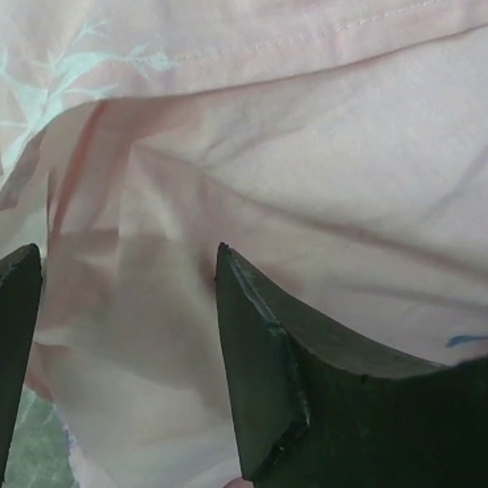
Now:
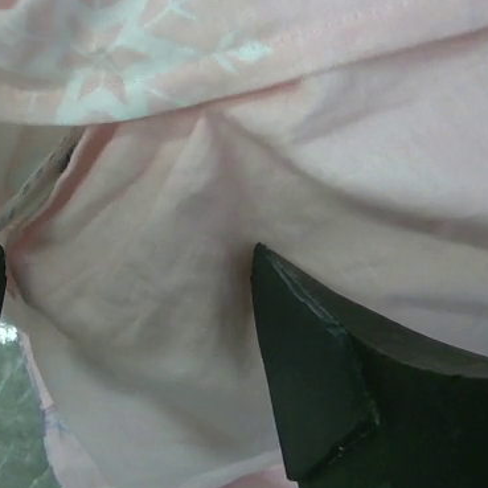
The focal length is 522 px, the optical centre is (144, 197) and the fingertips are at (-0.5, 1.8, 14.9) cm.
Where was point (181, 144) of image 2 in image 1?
[123, 173]
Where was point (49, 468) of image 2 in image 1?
[75, 485]
